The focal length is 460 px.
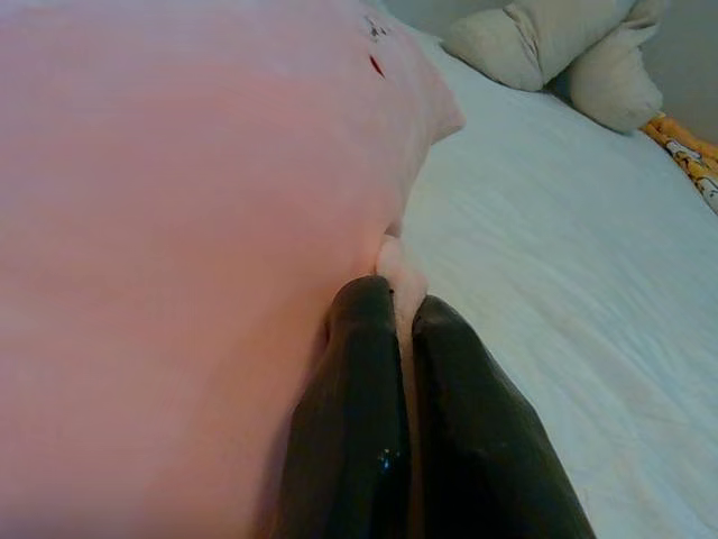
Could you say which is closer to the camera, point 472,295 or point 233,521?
point 233,521

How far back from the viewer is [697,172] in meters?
0.870

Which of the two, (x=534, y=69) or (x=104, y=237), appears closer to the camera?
(x=104, y=237)

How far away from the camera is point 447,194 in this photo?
1.492 ft

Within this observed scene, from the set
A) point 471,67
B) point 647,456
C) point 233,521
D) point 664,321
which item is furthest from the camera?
point 471,67

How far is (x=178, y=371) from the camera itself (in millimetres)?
80

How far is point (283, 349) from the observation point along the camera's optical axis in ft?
0.286

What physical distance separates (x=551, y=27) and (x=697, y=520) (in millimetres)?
915

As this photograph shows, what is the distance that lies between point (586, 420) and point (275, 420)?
0.947 feet

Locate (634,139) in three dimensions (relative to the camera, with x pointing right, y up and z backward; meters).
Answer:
(0.532, 0.241, -0.881)

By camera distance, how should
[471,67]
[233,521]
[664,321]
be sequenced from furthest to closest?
[471,67] → [664,321] → [233,521]

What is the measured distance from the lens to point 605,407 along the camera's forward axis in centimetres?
31.8

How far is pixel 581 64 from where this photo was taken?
3.086 ft

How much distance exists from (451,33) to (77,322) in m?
0.979

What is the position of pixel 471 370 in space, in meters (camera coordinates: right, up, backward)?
(0.016, -0.016, -0.067)

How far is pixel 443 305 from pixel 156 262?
5.7 centimetres

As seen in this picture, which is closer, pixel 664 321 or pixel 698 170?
pixel 664 321

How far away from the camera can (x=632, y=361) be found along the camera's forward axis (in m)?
0.371

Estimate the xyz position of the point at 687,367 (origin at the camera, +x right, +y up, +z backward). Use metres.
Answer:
(0.284, -0.090, -0.395)

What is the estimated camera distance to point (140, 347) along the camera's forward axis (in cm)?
8.0

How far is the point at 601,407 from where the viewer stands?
1.041ft

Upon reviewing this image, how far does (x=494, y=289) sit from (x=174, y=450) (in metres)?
0.330

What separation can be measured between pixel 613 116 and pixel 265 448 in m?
1.072
